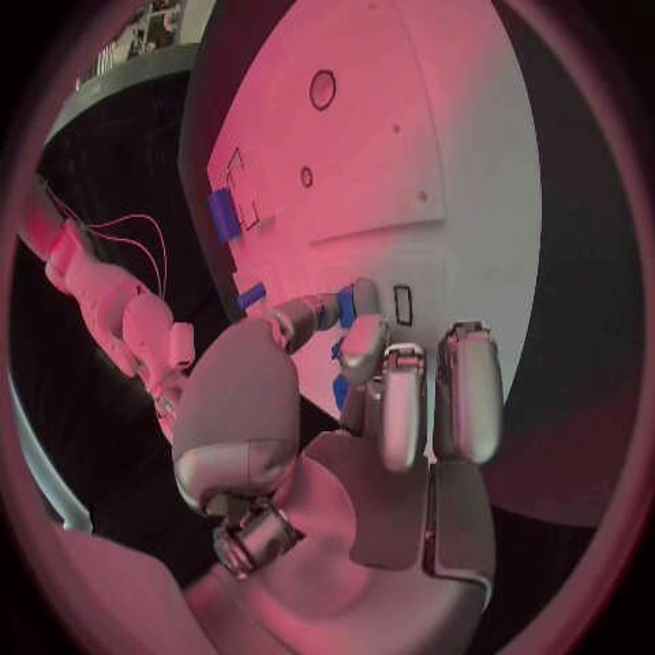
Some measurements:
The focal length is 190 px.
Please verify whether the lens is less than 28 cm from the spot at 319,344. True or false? True
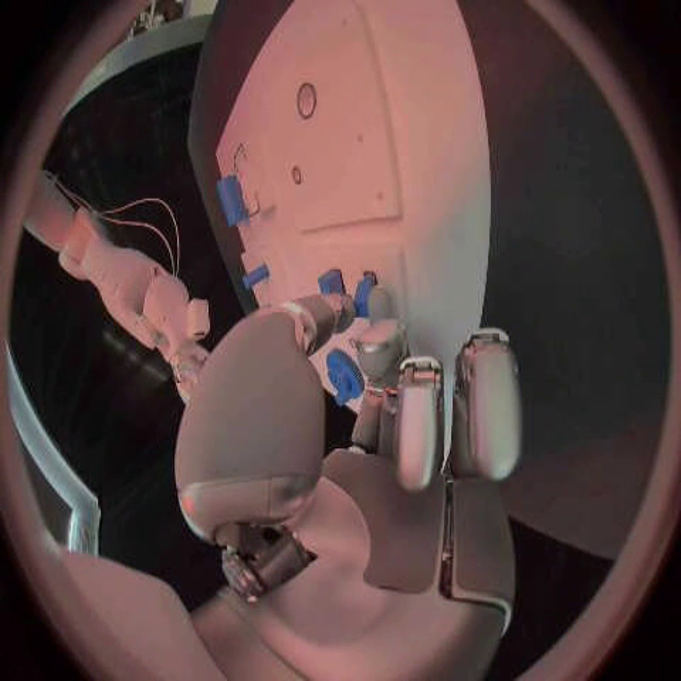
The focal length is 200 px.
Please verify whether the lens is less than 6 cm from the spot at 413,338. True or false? False
